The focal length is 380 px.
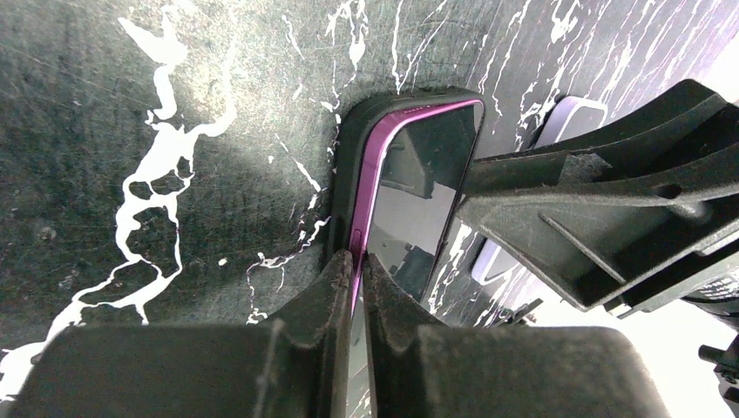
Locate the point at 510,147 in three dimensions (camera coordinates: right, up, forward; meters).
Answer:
(0.089, 0.039, 0.226)

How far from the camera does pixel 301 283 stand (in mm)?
161

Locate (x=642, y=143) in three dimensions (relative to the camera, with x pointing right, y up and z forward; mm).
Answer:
(133, 33, 177)

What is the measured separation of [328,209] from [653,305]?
0.15m

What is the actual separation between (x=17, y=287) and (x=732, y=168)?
0.23 meters

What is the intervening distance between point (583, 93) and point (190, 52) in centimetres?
26.3

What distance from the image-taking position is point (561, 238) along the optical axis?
170 mm

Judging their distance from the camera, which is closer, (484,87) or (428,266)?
(484,87)

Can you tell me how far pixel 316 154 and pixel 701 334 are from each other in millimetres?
780

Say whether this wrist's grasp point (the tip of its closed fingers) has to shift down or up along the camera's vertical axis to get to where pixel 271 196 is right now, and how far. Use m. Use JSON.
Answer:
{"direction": "up", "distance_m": 0.023}

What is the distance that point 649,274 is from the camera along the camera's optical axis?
15.9 centimetres

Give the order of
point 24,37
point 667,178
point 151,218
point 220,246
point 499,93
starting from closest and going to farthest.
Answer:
point 24,37
point 151,218
point 220,246
point 667,178
point 499,93

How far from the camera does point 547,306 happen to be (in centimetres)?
67.2

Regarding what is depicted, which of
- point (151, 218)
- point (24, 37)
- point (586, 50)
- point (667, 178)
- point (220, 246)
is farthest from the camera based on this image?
point (586, 50)

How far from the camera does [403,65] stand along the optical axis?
0.13 meters

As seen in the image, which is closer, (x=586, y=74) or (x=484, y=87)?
(x=484, y=87)

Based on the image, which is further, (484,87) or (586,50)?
(586,50)

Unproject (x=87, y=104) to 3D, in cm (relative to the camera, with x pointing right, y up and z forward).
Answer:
(-5.8, 2.3, 7.9)

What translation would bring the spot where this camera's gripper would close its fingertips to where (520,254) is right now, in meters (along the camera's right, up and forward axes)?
(0.076, -0.002, 0.026)

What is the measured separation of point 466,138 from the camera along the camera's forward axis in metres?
0.16

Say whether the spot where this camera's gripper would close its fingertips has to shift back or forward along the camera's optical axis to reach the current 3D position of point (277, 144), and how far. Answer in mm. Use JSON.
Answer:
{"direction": "back", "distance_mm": 33}

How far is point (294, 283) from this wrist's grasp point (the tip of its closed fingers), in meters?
0.03

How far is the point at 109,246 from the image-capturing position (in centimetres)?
9.8

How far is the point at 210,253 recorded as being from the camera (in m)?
0.12

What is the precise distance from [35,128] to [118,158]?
0.02 metres

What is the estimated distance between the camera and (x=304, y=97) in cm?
11.3

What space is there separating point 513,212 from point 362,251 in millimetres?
73
